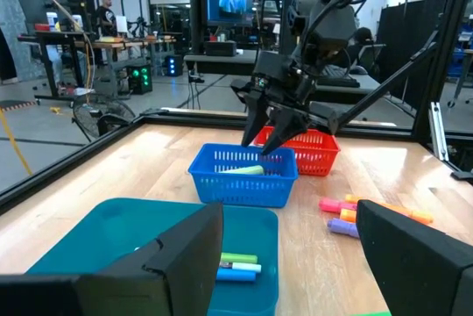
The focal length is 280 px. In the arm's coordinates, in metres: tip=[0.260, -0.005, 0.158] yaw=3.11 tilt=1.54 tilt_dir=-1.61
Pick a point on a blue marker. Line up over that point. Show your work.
Blue marker: at (227, 275)
Spot straight below the gripper: below the image
Error right in the image ≈ -0.037 m
Error up in the image ≈ 0.131 m
Image right, in the arm's axes = (cos(yaw), sin(yaw)) = (cos(3.11), sin(3.11)) = (-1.000, 0.032)
Image up, in the arm's axes = (-sin(yaw), cos(yaw)) = (-0.032, -1.000)
Move = error right * image right + error up * image up = -0.037 * (-1.000, 0.032) + 0.131 * (-0.032, -1.000) = (0.033, -0.132) m
Target = tip + move = (0.260, -0.005) + (0.033, -0.132) = (0.293, -0.137) m
Distance to move = sqrt(0.033^2 + (-0.132)^2) = 0.136 m
Lined up before moving (within 0.02 m)? 0.136 >= 0.02, so no
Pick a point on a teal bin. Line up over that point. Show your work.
Teal bin: at (125, 222)
Spot straight below the gripper: below the image
Error right in the image ≈ -0.154 m
Error up in the image ≈ 0.171 m
Image right, in the arm's axes = (cos(yaw), sin(yaw)) = (cos(3.11), sin(3.11)) = (-1.000, 0.032)
Image up, in the arm's axes = (-sin(yaw), cos(yaw)) = (-0.032, -1.000)
Move = error right * image right + error up * image up = -0.154 * (-1.000, 0.032) + 0.171 * (-0.032, -1.000) = (0.149, -0.176) m
Target = tip + move = (0.260, -0.005) + (0.149, -0.176) = (0.409, -0.181) m
Distance to move = sqrt(0.149^2 + (-0.176)^2) = 0.231 m
Lined up before moving (within 0.02 m)? 0.231 >= 0.02, so no
